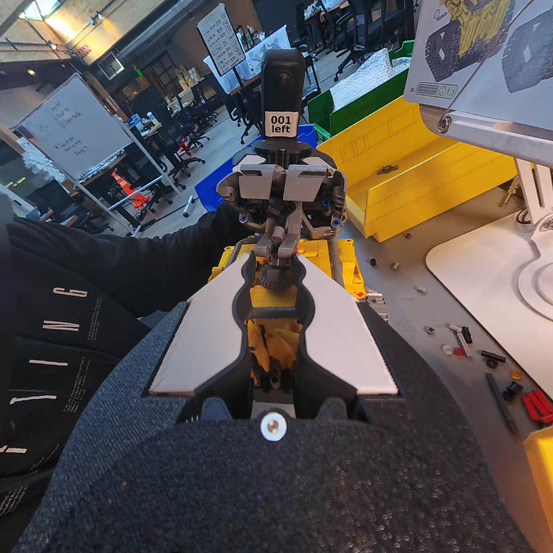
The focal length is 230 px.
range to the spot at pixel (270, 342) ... 0.5 feet.
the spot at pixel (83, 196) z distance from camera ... 11.3 feet.
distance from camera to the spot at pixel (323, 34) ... 14.2 feet.
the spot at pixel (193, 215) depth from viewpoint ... 9.4 feet.
